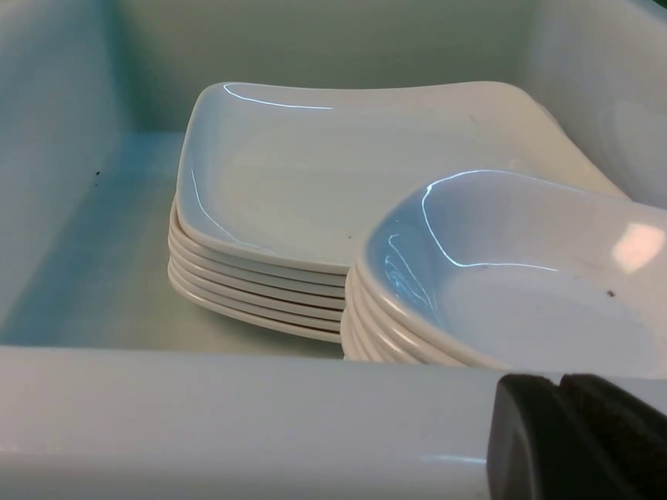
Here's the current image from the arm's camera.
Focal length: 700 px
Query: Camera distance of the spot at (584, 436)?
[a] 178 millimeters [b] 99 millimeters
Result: [b] 99 millimeters
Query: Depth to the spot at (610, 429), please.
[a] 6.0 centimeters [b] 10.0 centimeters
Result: [b] 10.0 centimeters
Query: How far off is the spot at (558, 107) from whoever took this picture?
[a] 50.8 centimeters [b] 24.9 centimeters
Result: [a] 50.8 centimeters
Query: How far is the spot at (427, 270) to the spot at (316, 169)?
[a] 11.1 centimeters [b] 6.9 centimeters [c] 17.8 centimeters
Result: [c] 17.8 centimeters
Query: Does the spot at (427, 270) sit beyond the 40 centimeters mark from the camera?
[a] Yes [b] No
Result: [b] No
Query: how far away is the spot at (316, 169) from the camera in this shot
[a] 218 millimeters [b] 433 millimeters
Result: [b] 433 millimeters
